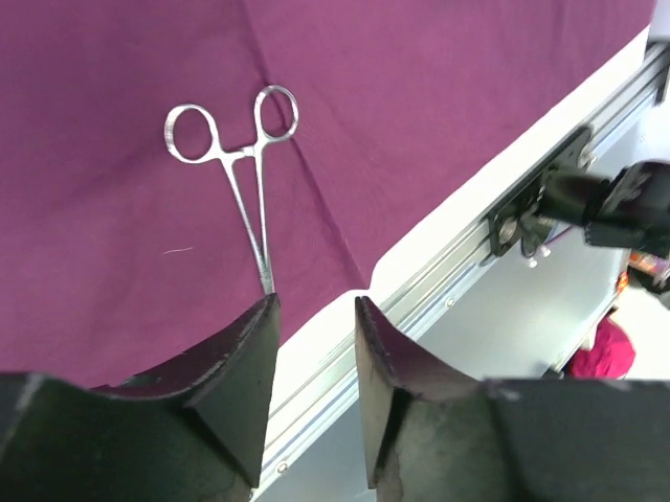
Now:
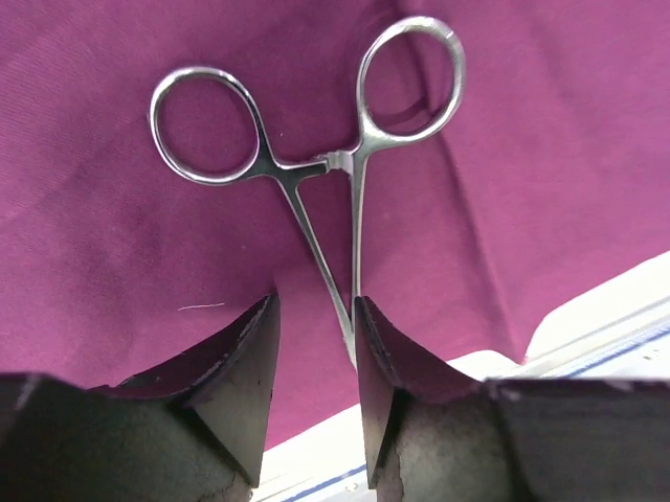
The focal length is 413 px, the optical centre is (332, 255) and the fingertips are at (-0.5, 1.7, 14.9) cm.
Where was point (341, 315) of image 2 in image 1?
[257, 256]
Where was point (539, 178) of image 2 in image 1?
[344, 166]
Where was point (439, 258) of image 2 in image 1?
[305, 218]
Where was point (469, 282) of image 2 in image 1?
[325, 234]
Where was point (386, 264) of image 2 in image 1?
[277, 220]
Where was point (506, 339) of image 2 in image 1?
[357, 279]
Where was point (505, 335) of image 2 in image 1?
[356, 275]
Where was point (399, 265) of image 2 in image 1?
[284, 221]
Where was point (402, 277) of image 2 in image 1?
[288, 231]
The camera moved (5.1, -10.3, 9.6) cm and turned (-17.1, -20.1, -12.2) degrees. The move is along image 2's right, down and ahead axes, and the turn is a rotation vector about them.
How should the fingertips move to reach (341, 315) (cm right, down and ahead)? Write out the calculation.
Same point in image 1: (257, 256)
Lens distortion: small
Corrected for the turn = (257, 256) rotated by (17.1, 20.1, 12.2) degrees = (419, 128)
Disparity in y = 128 − 315 = -187 px
Pixels from centre = 128 − 255 = -127 px
Depth = (focal length × move down − pixels from centre × move ahead) ÷ disparity = (413 × (-10.3) − (-127) × 9.6) ÷ (-187) = (-4253.9 − (-1219.2)) ÷ (-187) = -3034.7 ÷ (-187) = 16.2 cm
Right of the camera = (x − centre x) × depth ÷ focal length = (341 − 332) × 16.2 ÷ 413 = 0.4 cm
Down from the camera = (y − centre y) × depth ÷ focal length = (315 − 255) × 16.2 ÷ 413 = 2.4 cm
Offset = (right, down, depth) − fingertips = (0.4, 2.4, 16.2) − (-0.5, 1.7, 14.9) = (0.9, 0.7, 1.3) cm
Between the fingers? maybe
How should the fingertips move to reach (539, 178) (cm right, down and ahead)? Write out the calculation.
Same point in image 1: (344, 166)
Lens distortion: small
Corrected for the turn = (344, 166) rotated by (17.1, 20.1, 12.2) degrees = (547, 31)
Disparity in y = 31 − 178 = -147 px
Pixels from centre = 31 − 255 = -224 px
Depth = (focal length × move down − pixels from centre × move ahead) ÷ disparity = (413 × (-10.3) − (-224) × 9.6) ÷ (-147) = (-4253.9 − (-2150.4)) ÷ (-147) = -2103.5 ÷ (-147) = 14.3 cm
Right of the camera = (x − centre x) × depth ÷ focal length = (539 − 332) × 14.3 ÷ 413 = 7.2 cm
Down from the camera = (y − centre y) × depth ÷ focal length = (178 − 255) × 14.3 ÷ 413 = -2.7 cm
Offset = (right, down, depth) − fingertips = (7.2, -2.7, 14.3) − (-0.5, 1.7, 14.9) = (7.7, -4.4, -0.6) cm
Between the fingers? no
